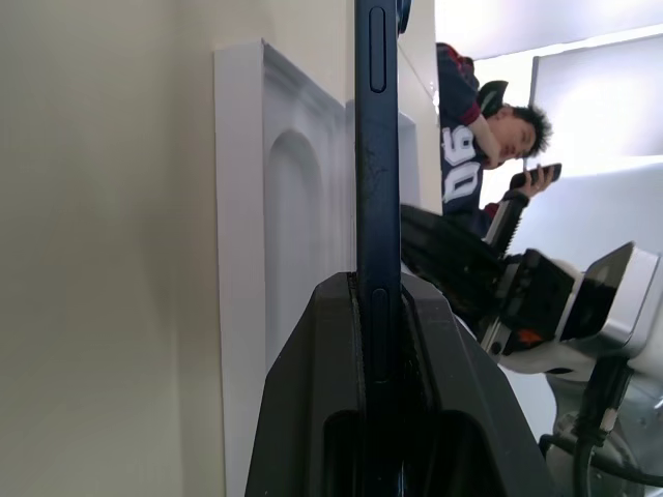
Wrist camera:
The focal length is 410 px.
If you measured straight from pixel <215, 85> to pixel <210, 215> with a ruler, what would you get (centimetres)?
5.1
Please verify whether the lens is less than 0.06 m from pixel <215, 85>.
no
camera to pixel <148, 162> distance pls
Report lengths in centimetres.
13.1
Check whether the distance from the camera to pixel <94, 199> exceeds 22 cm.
no
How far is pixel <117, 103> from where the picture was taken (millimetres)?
121
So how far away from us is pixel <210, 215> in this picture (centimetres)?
15.5
